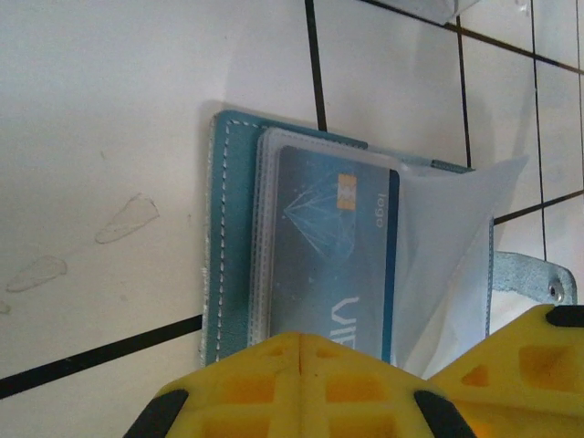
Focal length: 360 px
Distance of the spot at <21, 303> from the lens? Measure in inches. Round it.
~3 in
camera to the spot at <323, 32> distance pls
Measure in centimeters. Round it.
~12 cm
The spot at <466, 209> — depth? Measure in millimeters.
~164 mm
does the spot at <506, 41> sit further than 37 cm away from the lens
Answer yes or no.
no
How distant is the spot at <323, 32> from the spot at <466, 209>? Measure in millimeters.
~100 mm
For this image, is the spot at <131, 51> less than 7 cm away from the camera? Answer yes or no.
no
